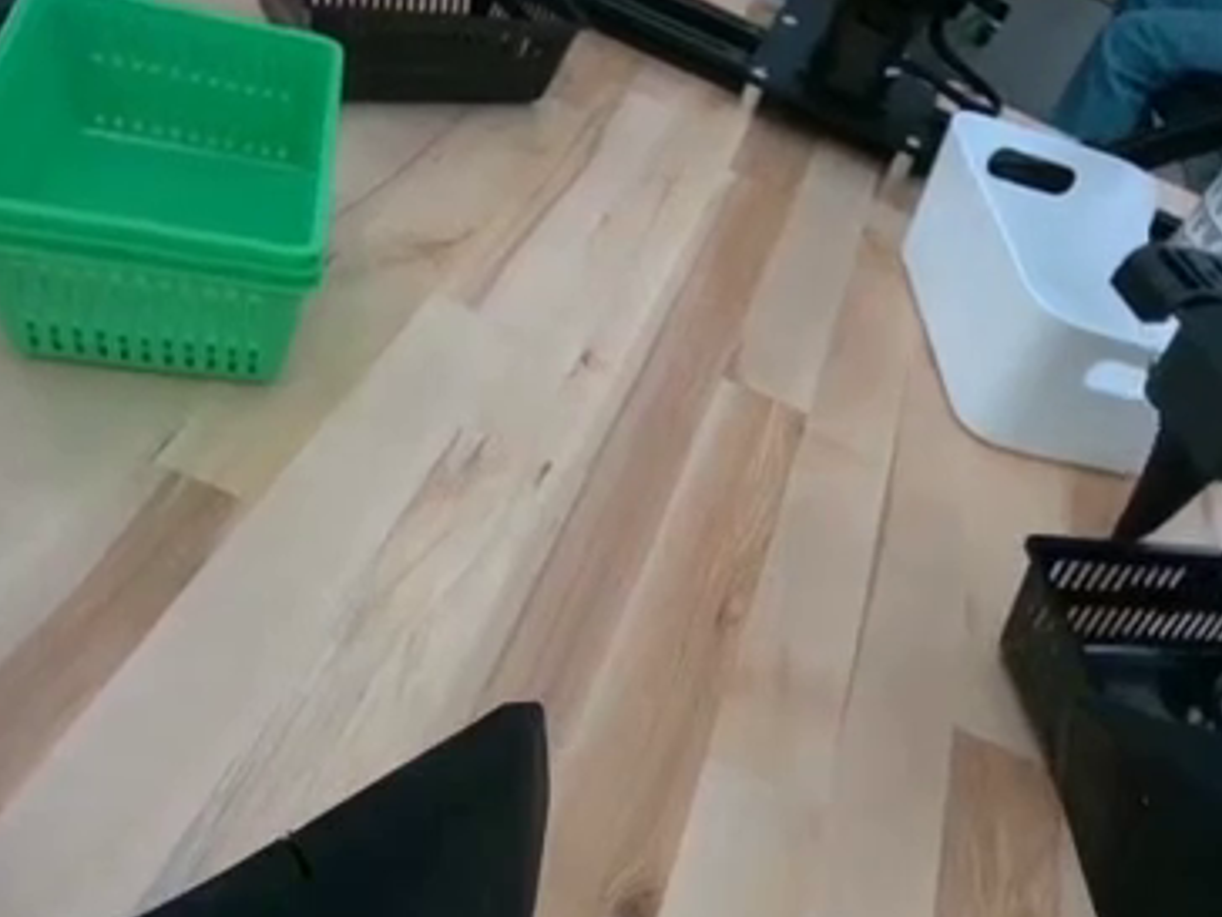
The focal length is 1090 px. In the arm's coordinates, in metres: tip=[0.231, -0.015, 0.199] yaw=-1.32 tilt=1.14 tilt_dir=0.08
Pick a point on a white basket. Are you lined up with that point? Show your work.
White basket: pixel (1045, 351)
Where the gripper would land if lowered straight down: below the picture
Gap right in the picture ≈ 0.208 m
Gap up in the picture ≈ 0.353 m
Picture right, in the arm's axes = (cos(yaw), sin(yaw)) = (cos(-1.32), sin(-1.32)) = (0.248, -0.969)
Picture up, in the arm's axes = (-sin(yaw), cos(yaw)) = (0.969, 0.248)
Move = gap right * picture right + gap up * picture up = 0.208 * (0.248, -0.969) + 0.353 * (0.969, 0.248) = (0.394, -0.114) m
New position = tip + move = (0.231, -0.015) + (0.394, -0.114) = (0.625, -0.129) m
Length of the move = sqrt(0.394^2 + (-0.114)^2) = 0.410 m
Lined up (within 0.02 m)? 0.410 >= 0.02, so no
